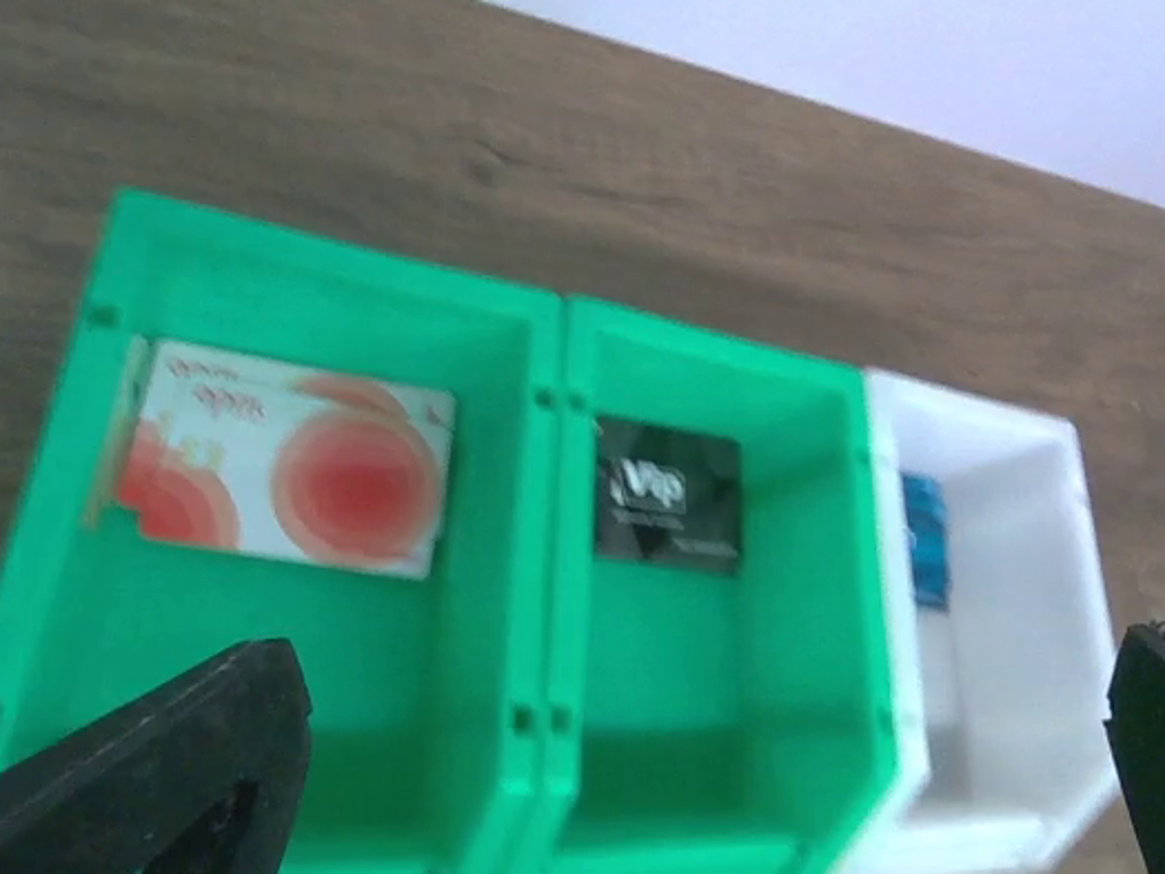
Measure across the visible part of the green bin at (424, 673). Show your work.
True span ≈ 12.1 cm
Opposite edges: (23, 497), (544, 625)
Span in pixels = √((544 − 23)² + (625 − 497)²) = 536 px
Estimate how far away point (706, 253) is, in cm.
41.4
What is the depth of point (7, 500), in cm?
24.5
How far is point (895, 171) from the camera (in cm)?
51.0
